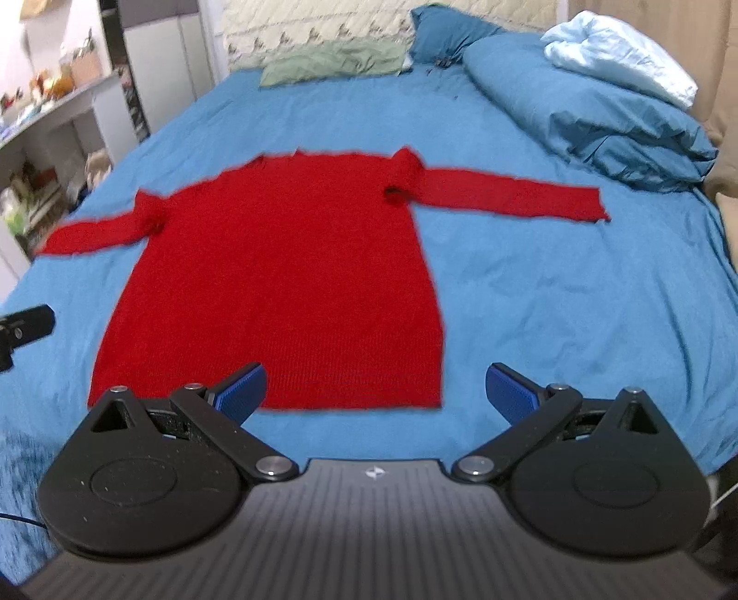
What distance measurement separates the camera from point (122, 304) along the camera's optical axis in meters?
0.430

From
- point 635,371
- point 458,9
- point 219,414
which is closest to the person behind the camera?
point 219,414

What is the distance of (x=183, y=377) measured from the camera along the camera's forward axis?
1.125 ft

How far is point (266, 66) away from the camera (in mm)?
1337

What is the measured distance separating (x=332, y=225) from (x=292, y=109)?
788 mm

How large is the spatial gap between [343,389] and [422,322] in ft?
0.392

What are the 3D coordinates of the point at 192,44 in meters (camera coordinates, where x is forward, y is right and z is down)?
(1.314, -1.022, -1.382)

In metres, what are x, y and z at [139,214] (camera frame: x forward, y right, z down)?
(0.571, -0.489, -0.163)

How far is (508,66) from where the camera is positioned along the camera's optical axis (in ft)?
2.544

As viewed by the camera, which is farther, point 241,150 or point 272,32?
point 272,32

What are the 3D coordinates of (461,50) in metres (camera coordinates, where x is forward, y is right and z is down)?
(1.212, 0.379, -1.084)

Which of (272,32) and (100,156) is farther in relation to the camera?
(272,32)

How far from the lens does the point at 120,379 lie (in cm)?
33.6

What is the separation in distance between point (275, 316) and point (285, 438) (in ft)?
0.505

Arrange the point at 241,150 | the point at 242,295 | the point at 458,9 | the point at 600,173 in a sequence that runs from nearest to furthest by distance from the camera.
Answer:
1. the point at 242,295
2. the point at 600,173
3. the point at 241,150
4. the point at 458,9

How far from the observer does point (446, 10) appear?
1.173 metres

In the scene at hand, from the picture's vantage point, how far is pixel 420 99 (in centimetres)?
101.8

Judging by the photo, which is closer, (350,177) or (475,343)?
(475,343)

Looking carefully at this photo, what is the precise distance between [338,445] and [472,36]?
5.380 feet

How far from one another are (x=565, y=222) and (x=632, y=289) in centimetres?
16.9

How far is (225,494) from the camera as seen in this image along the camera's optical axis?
0.155 feet

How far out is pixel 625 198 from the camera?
0.538 meters

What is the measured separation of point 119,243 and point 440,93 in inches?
43.69
